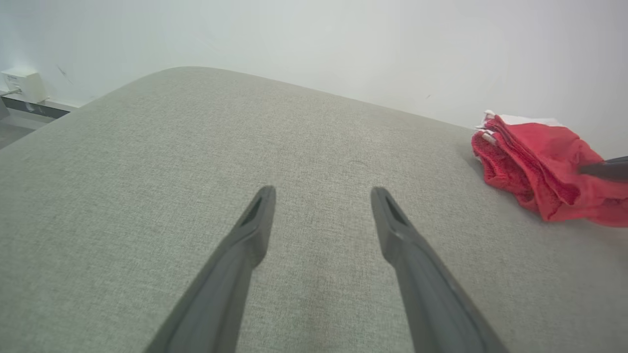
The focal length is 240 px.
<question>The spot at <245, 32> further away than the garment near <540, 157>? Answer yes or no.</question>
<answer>yes</answer>
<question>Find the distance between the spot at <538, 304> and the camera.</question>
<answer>19 centimetres</answer>
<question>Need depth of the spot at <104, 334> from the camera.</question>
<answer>13 centimetres</answer>
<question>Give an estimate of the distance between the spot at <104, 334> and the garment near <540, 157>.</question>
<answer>41 centimetres</answer>
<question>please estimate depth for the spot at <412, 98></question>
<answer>62 centimetres</answer>
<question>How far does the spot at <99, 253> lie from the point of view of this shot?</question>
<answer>16 centimetres</answer>
